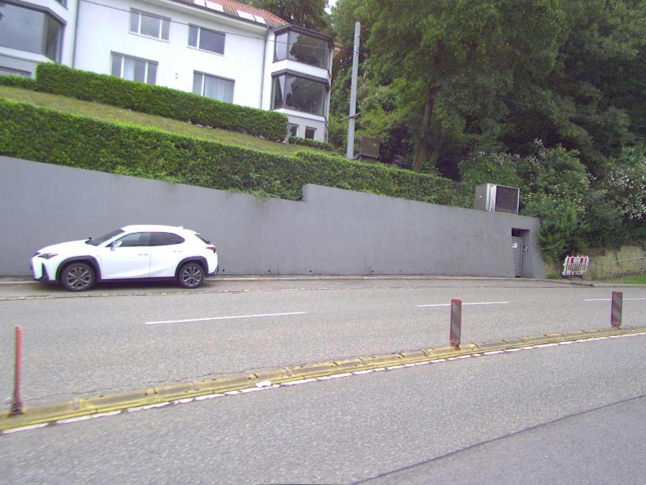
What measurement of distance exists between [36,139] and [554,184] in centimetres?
2237

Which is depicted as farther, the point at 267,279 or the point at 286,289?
the point at 267,279

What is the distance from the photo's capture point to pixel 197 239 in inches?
415

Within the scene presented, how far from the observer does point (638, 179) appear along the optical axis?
831 inches

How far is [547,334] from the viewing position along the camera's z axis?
6631mm

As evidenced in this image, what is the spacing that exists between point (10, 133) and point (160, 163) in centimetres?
412

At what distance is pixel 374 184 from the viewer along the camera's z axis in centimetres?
1710

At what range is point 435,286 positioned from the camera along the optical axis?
13217mm

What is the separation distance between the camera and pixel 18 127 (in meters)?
10.7

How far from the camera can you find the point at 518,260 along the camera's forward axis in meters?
19.8

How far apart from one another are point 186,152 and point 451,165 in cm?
2076

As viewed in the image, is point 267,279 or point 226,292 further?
point 267,279

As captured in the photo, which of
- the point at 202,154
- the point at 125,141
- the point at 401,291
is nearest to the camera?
the point at 401,291

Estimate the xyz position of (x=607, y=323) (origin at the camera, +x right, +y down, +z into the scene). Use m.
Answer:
(5.19, 1.43, 7.57)

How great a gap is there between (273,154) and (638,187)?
18.2 m

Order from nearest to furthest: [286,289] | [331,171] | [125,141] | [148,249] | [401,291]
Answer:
1. [148,249]
2. [286,289]
3. [401,291]
4. [125,141]
5. [331,171]

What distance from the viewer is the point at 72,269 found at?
8872mm

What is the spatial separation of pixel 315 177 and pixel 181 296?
327 inches

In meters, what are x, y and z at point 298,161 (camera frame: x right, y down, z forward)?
(-0.98, -3.03, 15.45)

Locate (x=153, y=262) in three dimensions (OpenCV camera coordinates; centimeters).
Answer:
(-430, 50, 982)

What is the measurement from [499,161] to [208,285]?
18400mm

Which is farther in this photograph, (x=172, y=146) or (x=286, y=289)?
(x=172, y=146)

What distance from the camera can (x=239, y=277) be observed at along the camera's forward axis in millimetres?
12379
